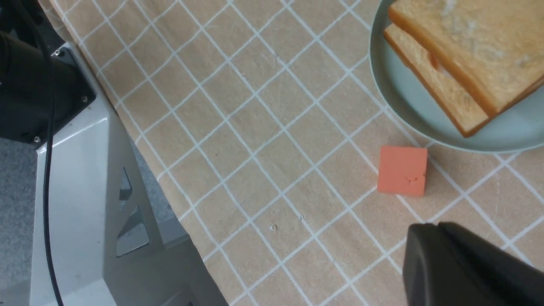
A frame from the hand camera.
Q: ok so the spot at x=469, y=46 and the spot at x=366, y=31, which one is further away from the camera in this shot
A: The spot at x=366, y=31
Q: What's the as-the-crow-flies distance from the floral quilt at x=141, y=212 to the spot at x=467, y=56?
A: I can't find the floral quilt in this picture.
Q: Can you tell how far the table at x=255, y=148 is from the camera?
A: About 37.3 cm
